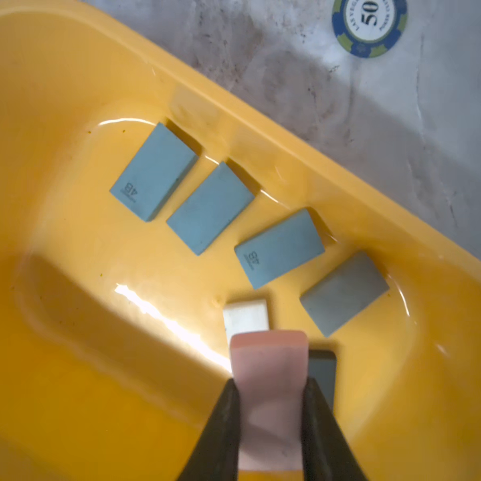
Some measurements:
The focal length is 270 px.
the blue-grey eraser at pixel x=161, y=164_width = 2.6 cm
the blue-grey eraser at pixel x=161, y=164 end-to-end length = 4.3 cm
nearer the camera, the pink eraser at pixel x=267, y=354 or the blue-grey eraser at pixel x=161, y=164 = The pink eraser
